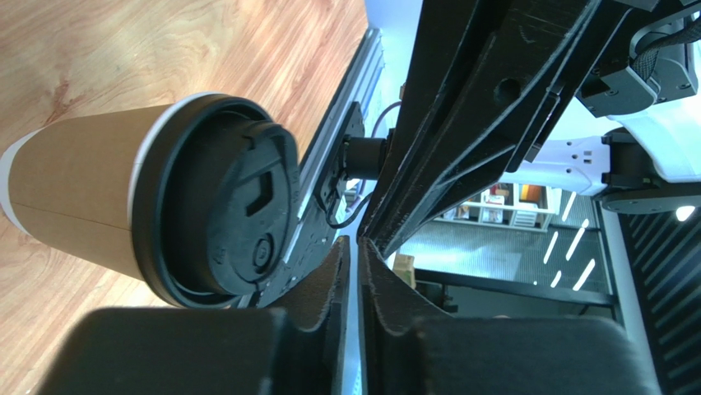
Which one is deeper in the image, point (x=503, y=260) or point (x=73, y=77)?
point (x=503, y=260)
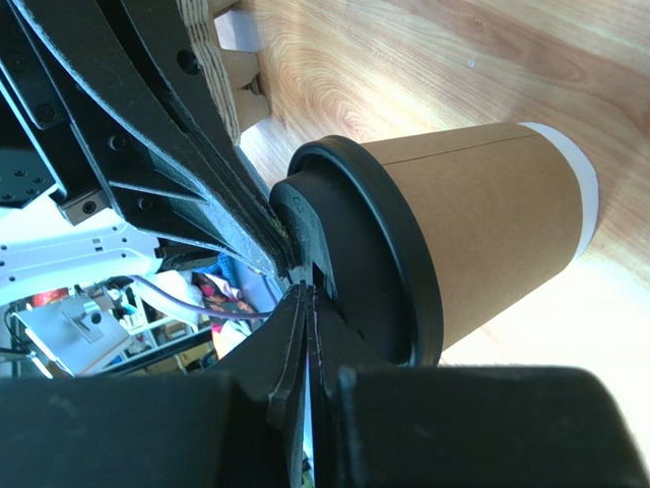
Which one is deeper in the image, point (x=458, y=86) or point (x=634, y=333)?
point (x=458, y=86)
